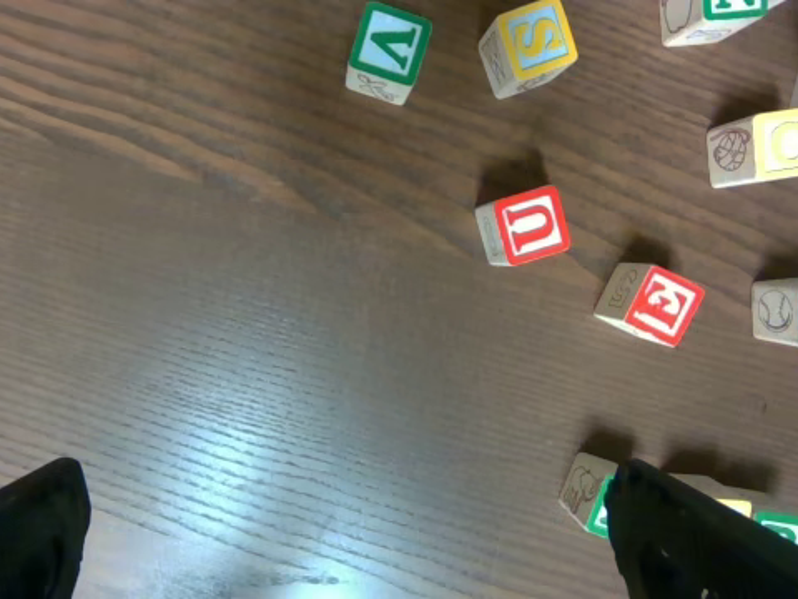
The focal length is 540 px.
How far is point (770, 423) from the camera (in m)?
0.284
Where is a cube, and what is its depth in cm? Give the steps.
Location: (393, 32)
Edge pixels: (354, 42), (422, 65)
Apparent size = √((422 − 354)² + (65 − 42)²) = 72 px
Physical size ≈ 3.1 cm
Distance from the camera = focal length × physical size ÷ apparent size = 540 × 3.1 ÷ 72 = 23.2 cm
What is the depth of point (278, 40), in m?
0.260
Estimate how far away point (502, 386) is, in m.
0.278
